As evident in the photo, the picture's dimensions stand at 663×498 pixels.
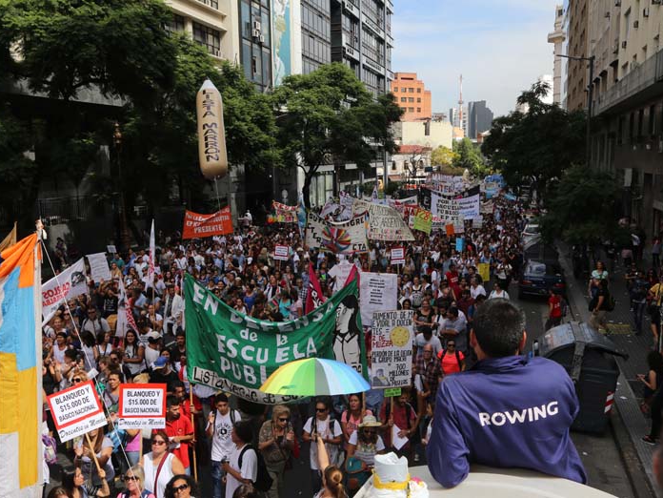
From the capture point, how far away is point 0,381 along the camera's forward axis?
4.98m

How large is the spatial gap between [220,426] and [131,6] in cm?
2320

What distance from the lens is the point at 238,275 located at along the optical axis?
709 inches

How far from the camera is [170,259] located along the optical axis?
2199cm

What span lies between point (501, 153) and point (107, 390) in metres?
35.7

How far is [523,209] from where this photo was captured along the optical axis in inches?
2105

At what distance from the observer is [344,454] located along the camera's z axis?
7434 mm

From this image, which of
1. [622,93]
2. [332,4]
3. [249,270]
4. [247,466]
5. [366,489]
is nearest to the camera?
[366,489]

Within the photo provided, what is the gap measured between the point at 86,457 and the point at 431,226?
16.8 meters

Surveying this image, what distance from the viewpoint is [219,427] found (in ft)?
24.6

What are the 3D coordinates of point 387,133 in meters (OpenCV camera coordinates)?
(4.52, -9.39, 52.37)

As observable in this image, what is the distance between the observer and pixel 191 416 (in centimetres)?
819

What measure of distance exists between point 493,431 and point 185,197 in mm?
40484

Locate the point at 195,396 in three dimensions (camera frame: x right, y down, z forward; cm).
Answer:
(-193, 209, 919)

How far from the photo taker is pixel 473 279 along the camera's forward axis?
15.2 m

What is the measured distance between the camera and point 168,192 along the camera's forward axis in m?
35.0

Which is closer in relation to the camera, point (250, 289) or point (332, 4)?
point (250, 289)

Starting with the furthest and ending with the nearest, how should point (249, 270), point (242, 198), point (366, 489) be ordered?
point (242, 198), point (249, 270), point (366, 489)

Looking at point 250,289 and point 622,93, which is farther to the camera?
point 622,93

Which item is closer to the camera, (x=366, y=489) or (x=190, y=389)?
(x=366, y=489)

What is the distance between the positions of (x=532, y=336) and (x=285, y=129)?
3293cm

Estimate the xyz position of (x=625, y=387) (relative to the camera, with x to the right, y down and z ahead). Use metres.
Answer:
(5.57, 2.63, 12.23)

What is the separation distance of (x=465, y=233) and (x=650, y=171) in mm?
9970
